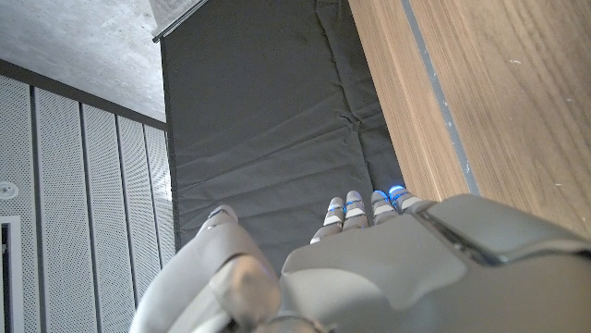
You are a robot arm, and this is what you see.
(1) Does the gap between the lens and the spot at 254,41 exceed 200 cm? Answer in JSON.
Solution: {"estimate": false}
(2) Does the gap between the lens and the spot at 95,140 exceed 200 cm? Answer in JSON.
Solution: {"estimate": false}
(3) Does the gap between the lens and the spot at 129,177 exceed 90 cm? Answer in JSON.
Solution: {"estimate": true}
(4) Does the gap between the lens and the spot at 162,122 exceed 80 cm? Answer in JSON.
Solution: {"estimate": true}
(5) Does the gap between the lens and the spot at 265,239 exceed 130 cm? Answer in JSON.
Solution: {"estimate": false}
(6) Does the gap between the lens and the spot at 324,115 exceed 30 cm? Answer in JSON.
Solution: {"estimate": true}
